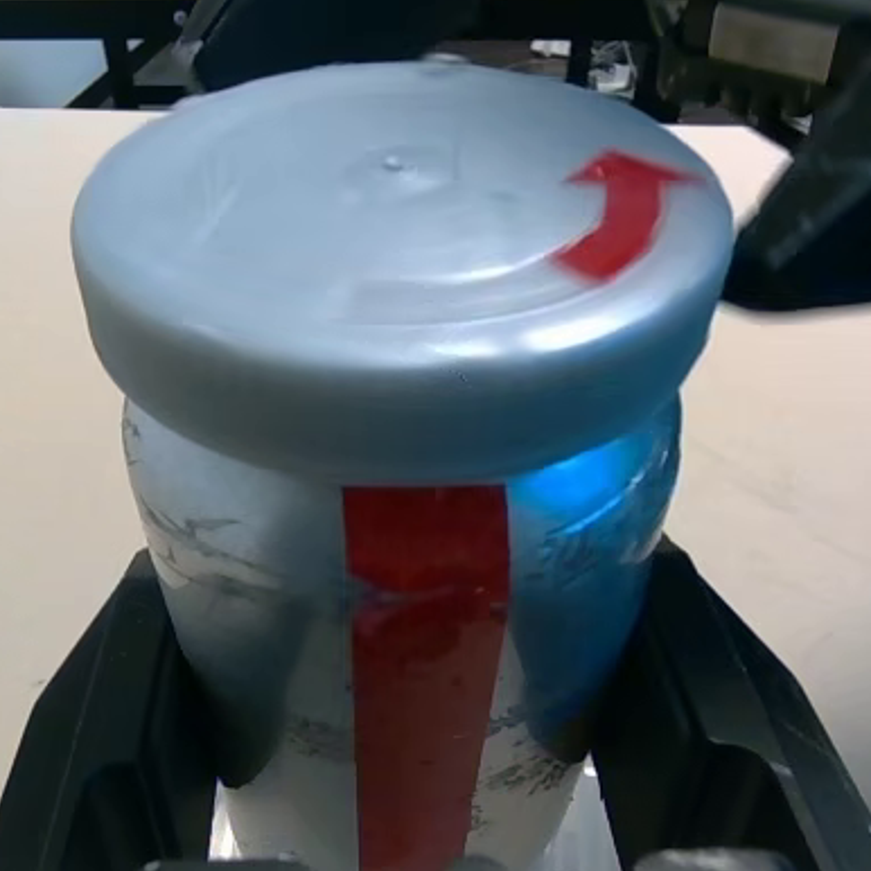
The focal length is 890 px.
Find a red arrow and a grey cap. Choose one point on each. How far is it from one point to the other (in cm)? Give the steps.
Red arrow: pixel (635, 183), depth ≈ 7.8 cm
Grey cap: pixel (420, 269), depth ≈ 7.0 cm
Gap across the image ≈ 2.2 cm
Depth gap = 7.8 - 7.0 = 0.8 cm
Straight-line distance = √(gap across the image² + depth gap²) = √(2.2² + 0.8²) = 2.3 cm
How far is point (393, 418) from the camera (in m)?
0.065
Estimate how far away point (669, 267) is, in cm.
7.0
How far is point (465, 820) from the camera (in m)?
0.104
